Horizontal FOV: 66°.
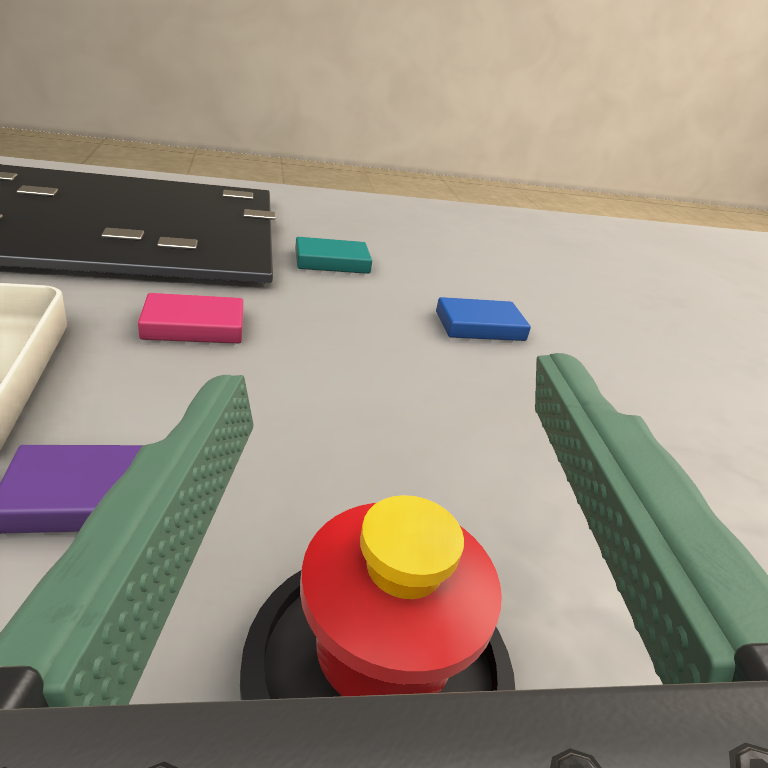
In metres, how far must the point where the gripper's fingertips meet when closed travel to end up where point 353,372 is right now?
0.20

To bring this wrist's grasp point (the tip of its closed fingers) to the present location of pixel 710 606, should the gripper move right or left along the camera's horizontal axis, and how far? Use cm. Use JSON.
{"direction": "right", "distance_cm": 4.1}

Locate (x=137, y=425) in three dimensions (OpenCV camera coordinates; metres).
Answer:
(-0.122, 0.020, 0.294)

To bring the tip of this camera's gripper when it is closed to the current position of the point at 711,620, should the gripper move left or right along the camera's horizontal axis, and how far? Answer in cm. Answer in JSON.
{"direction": "right", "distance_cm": 4.1}

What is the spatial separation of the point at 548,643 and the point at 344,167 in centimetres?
452.0

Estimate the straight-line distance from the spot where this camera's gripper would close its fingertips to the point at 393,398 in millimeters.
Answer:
178

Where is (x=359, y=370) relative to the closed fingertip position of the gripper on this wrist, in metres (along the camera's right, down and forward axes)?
(-0.017, -0.010, 0.197)

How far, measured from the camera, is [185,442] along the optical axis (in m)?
0.13

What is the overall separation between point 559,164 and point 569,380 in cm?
510.3

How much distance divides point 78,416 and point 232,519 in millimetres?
103

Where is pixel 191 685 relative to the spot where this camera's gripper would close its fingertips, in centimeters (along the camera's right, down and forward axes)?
(-6.4, 9.6, 2.5)

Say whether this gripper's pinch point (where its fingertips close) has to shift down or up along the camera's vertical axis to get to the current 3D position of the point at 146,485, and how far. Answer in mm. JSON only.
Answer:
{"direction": "down", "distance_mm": 18}

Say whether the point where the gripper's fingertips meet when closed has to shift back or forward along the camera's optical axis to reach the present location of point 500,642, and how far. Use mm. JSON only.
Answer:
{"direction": "forward", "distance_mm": 39}

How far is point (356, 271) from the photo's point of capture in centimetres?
48.5

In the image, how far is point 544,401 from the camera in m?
0.16

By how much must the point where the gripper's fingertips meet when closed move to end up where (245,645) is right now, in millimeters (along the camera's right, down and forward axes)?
(-47, 83, 25)

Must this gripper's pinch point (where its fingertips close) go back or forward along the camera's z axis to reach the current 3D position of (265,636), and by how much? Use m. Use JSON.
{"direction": "forward", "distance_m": 0.025}

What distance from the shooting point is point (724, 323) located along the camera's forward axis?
0.51 meters

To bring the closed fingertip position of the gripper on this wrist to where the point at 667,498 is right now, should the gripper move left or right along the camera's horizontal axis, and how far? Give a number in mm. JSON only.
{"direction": "right", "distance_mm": 46}

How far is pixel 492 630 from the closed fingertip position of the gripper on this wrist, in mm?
70
